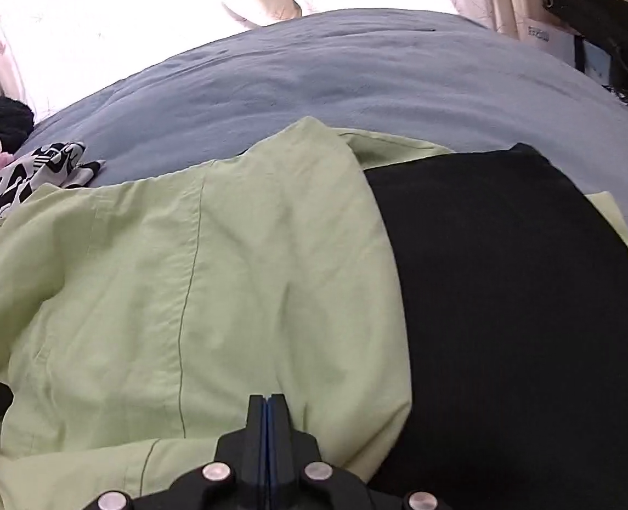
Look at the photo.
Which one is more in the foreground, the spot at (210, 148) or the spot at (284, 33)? the spot at (210, 148)
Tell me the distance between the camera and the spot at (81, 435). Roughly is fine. about 110 mm
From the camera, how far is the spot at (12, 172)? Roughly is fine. about 291 mm
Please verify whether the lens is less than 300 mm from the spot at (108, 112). nope
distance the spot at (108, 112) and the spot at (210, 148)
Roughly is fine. about 396 mm
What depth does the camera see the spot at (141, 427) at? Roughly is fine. about 110 mm
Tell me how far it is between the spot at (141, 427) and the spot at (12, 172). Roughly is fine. about 402 mm
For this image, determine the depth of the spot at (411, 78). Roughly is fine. about 359 mm
